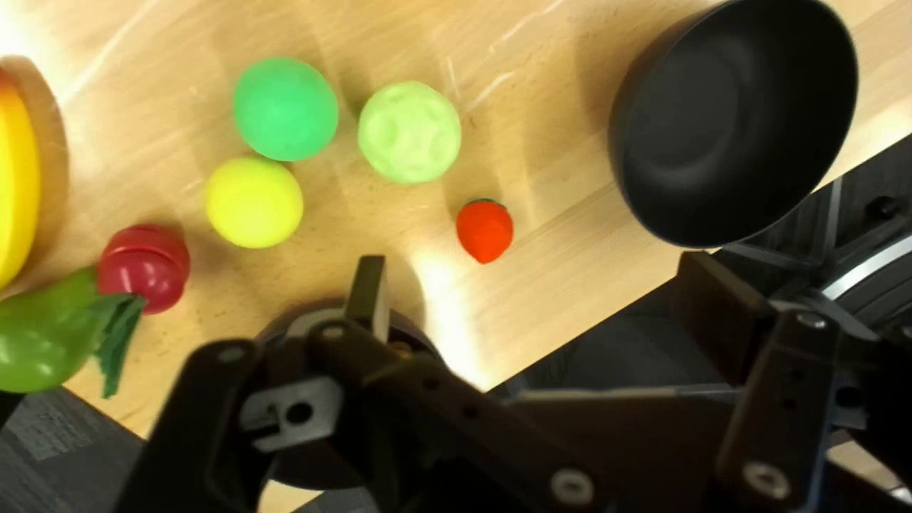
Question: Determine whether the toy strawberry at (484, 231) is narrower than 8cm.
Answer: yes

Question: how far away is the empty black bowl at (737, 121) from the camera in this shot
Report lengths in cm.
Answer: 40cm

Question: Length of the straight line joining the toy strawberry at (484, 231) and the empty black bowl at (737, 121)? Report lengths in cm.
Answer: 21cm

